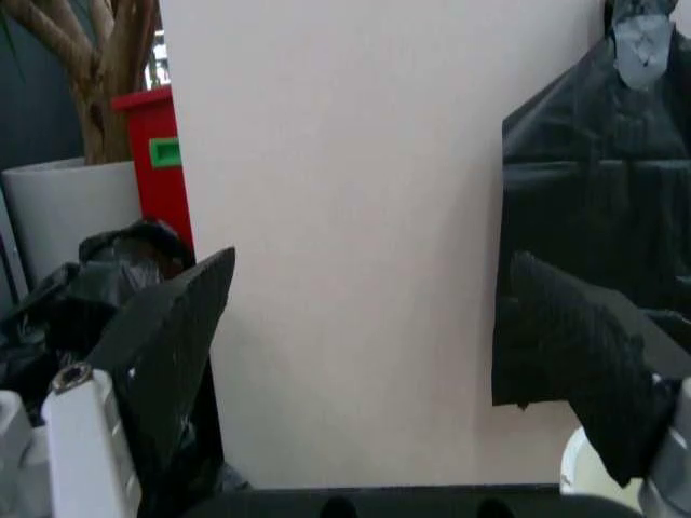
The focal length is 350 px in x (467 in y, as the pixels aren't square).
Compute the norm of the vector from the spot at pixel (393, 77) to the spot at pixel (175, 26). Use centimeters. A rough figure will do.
Between the spot at pixel (393, 77) and the spot at pixel (175, 26), the distance is 30 cm.

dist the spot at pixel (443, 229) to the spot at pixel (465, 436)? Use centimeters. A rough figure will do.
Between the spot at pixel (443, 229) and the spot at pixel (465, 436), the distance is 26 cm.

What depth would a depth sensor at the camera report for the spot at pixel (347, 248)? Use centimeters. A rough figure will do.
The estimated depth of the spot at pixel (347, 248) from the camera is 51 cm.

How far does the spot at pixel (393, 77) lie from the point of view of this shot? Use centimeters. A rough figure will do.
The picture puts the spot at pixel (393, 77) at a depth of 46 cm.

